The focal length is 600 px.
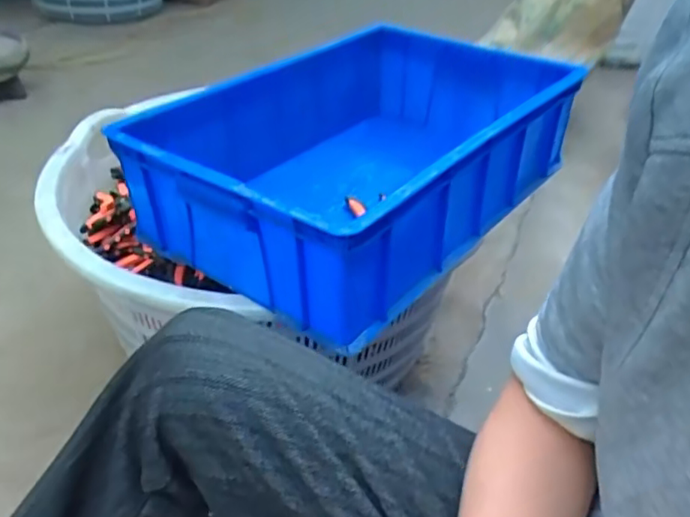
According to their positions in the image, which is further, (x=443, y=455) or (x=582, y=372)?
(x=443, y=455)

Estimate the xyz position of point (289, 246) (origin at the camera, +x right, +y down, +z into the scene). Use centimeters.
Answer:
(-5.0, -1.0, 53.4)

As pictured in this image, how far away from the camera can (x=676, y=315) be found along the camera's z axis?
24.2cm

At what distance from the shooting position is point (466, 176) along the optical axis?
62.1 cm

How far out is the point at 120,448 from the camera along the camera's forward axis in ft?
1.468

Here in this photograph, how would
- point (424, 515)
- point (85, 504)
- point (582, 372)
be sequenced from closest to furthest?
point (582, 372)
point (424, 515)
point (85, 504)

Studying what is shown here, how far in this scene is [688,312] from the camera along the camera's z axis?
23.8 cm

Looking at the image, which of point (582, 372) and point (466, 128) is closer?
point (582, 372)

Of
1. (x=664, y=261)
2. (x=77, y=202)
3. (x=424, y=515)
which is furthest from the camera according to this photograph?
(x=77, y=202)

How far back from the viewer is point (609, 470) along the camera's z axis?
0.288 m

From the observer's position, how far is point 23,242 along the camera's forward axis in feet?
3.860

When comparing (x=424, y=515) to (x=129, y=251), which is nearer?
(x=424, y=515)

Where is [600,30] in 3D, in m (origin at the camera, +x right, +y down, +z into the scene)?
(0.678, -0.607, 1.594)

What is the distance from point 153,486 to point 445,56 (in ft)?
2.540

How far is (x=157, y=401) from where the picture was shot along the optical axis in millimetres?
415

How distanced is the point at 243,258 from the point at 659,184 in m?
0.423

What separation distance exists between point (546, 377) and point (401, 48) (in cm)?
70.5

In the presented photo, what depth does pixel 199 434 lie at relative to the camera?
411mm

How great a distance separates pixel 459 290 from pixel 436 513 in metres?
0.769

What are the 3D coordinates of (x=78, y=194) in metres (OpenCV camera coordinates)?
(-0.392, -0.094, 0.886)

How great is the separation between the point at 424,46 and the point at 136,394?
2.403ft

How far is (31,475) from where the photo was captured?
2.636 feet

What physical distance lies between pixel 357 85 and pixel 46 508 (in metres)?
0.678
